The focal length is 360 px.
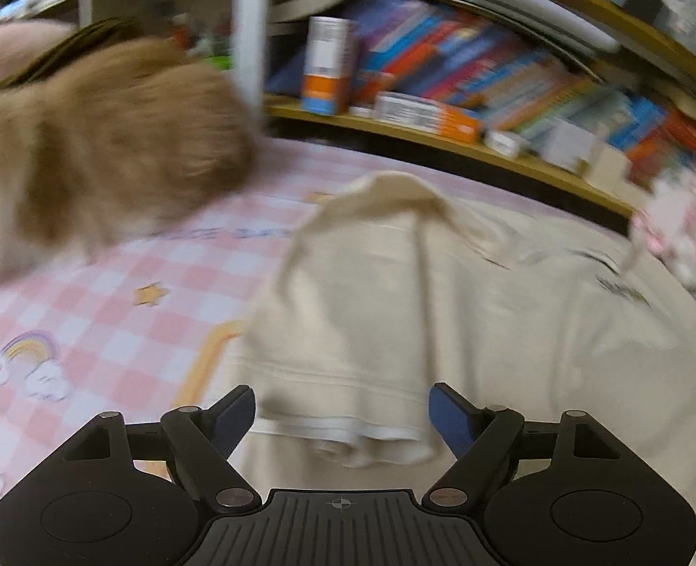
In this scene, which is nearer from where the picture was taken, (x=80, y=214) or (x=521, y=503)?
(x=521, y=503)

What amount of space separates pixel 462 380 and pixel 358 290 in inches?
3.76

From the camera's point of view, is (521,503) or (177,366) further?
(177,366)

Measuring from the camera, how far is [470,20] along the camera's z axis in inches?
16.23

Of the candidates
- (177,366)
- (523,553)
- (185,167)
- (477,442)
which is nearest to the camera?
(523,553)

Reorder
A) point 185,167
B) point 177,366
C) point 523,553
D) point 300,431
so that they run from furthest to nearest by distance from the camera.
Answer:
point 185,167
point 177,366
point 300,431
point 523,553

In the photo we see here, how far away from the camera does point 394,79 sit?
0.491m

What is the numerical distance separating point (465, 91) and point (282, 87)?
0.950 ft

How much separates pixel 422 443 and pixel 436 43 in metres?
0.523

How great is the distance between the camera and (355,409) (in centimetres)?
17.1

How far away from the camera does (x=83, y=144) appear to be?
24.3cm

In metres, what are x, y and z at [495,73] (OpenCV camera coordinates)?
(0.221, -0.317, 0.450)

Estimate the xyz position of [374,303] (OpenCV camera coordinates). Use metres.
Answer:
(0.018, 0.014, 0.252)

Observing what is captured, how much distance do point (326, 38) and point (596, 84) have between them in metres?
0.423

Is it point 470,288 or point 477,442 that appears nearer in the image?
point 477,442

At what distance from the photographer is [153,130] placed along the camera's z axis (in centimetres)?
28.0

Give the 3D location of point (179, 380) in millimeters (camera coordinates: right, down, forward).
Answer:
(-102, 58, 198)

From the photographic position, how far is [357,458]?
6.89 inches

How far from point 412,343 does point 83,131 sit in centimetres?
32.6

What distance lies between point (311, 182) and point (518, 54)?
1.222 ft

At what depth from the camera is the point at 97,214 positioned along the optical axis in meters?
0.265

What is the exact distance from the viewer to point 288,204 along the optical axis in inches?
14.02

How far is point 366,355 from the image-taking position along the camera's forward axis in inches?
8.02
